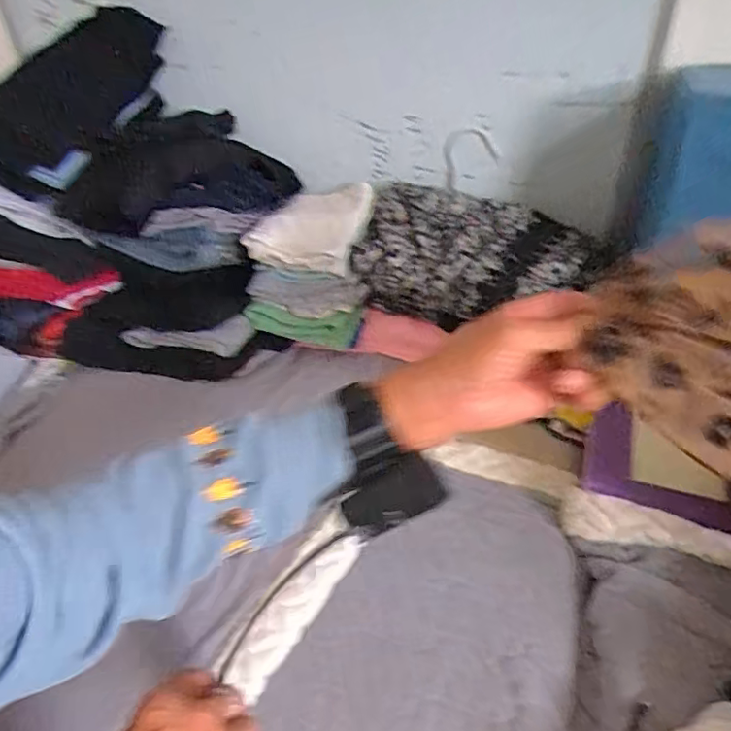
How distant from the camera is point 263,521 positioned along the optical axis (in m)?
0.349

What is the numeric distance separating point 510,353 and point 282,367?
453 mm

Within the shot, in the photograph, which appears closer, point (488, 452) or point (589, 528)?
point (589, 528)

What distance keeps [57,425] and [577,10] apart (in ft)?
2.591

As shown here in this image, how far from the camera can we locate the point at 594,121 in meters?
0.690

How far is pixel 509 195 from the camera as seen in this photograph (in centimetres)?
76.7

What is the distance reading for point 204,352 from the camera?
29.77 inches

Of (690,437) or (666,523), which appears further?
(666,523)

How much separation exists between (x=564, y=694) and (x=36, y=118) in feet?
2.879

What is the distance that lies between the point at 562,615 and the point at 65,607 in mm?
375

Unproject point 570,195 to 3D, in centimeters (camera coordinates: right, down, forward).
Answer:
(26.5, -21.9, 73.4)

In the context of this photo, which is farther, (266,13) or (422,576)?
(266,13)

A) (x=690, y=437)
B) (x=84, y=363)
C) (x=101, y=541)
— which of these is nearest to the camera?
(x=101, y=541)

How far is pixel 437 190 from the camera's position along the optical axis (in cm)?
76.2

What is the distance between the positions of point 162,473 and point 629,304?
29.0cm

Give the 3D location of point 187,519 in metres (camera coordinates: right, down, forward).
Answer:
(-0.105, 0.091, 0.324)

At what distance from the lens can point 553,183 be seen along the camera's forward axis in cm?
73.5

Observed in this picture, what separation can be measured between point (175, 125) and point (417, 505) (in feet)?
2.115

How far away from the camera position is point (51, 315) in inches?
29.27

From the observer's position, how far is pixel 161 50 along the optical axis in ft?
2.842

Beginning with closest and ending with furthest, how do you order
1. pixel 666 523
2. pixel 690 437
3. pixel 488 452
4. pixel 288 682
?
pixel 690 437 → pixel 288 682 → pixel 666 523 → pixel 488 452

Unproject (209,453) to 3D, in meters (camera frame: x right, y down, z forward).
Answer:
(-0.097, 0.055, 0.343)

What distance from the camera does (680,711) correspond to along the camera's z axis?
0.388 m
